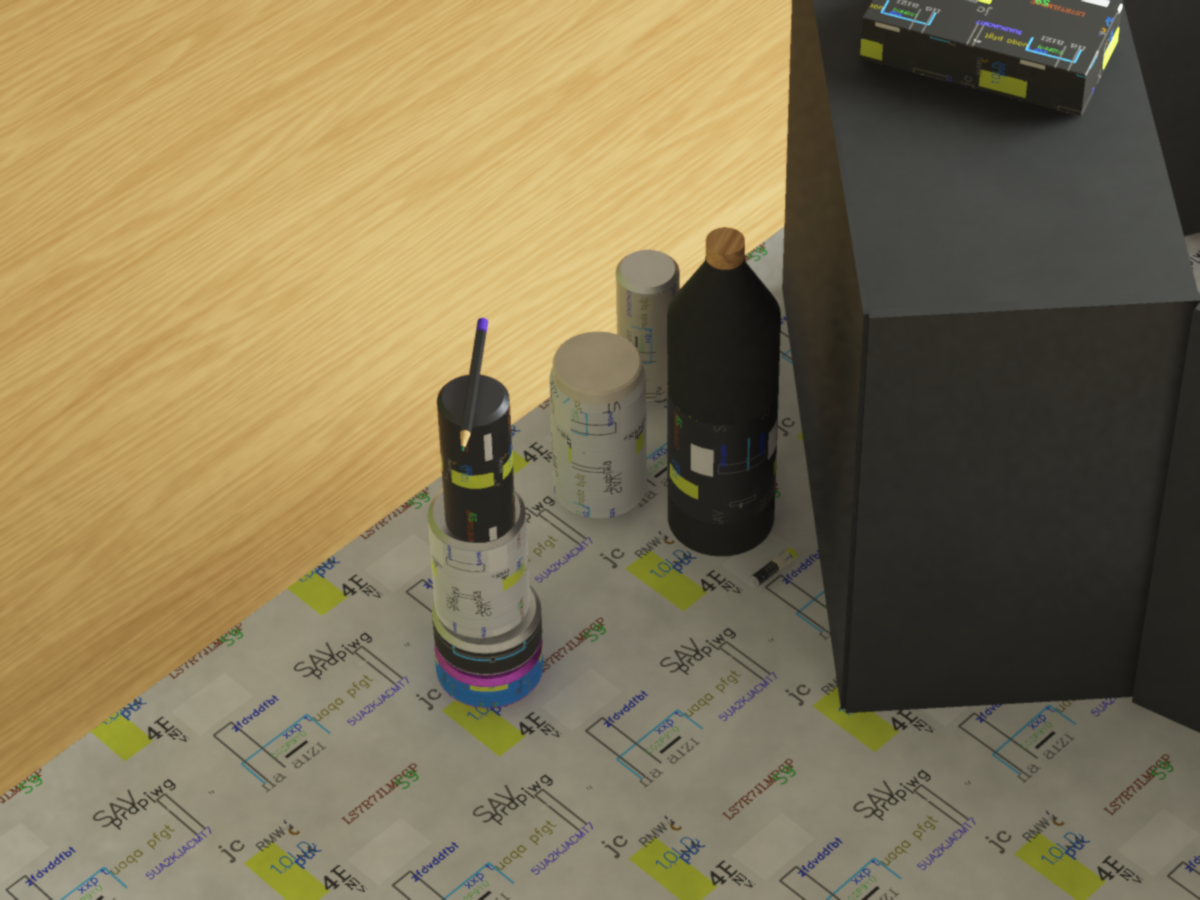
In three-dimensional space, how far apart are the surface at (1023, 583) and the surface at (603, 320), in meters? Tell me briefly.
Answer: Close to 1.66 m.
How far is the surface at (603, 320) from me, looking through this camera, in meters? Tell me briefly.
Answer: 4.16 m from the camera.
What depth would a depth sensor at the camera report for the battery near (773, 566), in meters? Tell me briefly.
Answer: Roughly 2.75 m from the viewpoint.
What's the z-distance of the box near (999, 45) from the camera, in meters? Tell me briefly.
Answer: 2.48 m from the camera.
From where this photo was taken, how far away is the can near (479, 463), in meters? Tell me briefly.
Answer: Around 2.48 m.
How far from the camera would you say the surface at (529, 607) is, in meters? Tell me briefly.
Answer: I'd say 2.65 m.
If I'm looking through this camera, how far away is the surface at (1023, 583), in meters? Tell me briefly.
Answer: Roughly 2.56 m.
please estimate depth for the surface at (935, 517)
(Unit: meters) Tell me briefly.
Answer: Depth: 2.50 m.
